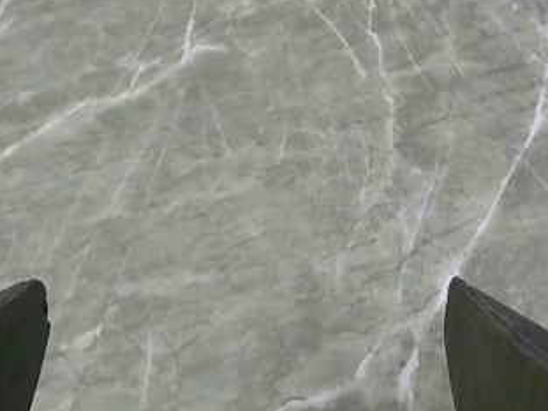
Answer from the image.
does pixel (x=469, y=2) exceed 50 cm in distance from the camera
No.

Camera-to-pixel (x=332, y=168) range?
30.1 cm.

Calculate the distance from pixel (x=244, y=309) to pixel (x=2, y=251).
11.0 cm.

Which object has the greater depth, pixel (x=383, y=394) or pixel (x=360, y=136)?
Pixel (x=360, y=136).

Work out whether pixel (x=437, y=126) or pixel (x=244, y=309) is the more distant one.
Pixel (x=437, y=126).

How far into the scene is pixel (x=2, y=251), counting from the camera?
29.4 cm.

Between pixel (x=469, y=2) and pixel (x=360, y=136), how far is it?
10.3 cm.

